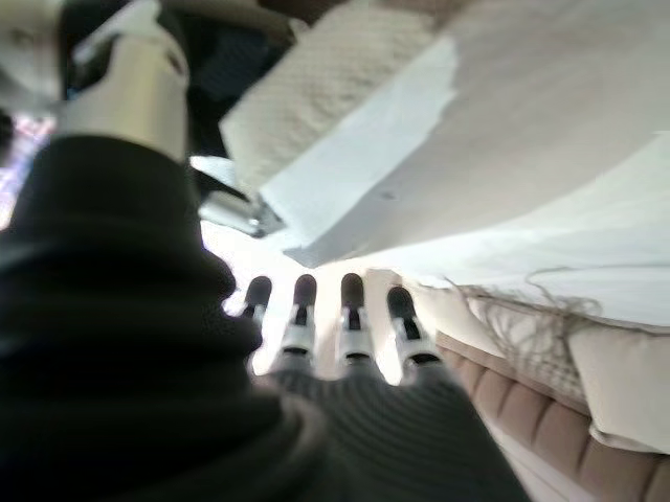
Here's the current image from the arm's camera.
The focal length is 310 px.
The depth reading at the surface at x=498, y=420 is 1.26 meters.
